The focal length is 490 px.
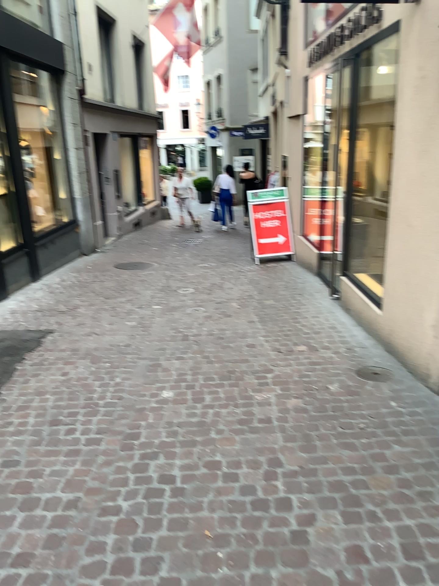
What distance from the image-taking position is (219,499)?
2254 millimetres

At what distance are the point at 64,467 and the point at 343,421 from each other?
159 centimetres

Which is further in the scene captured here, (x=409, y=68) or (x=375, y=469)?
(x=409, y=68)

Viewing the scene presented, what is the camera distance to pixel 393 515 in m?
2.09

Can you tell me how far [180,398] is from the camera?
3.29 meters

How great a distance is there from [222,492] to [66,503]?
728 mm

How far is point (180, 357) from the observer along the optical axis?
402 cm

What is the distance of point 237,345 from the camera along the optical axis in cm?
423

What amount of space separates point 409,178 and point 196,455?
228 centimetres

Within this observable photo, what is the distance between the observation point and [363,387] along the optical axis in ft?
10.9

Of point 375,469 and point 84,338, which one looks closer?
point 375,469

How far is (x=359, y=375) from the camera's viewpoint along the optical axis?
3.51 m

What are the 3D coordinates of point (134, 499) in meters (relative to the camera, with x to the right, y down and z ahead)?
(-0.39, 1.00, 2.28)

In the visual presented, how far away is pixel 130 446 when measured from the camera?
8.93 feet

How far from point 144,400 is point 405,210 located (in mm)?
2225

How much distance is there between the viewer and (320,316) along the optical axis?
4.89 meters

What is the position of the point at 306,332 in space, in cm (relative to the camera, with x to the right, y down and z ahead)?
(81, 42, 447)

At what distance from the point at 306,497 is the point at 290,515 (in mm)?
147

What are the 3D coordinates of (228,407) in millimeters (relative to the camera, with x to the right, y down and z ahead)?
(65, 778, 3133)

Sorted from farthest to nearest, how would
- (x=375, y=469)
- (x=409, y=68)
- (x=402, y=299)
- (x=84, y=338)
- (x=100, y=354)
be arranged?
(x=84, y=338) → (x=100, y=354) → (x=402, y=299) → (x=409, y=68) → (x=375, y=469)

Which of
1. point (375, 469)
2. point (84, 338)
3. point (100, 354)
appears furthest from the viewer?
point (84, 338)

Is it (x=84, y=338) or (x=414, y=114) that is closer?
(x=414, y=114)

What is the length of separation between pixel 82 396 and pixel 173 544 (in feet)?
5.23
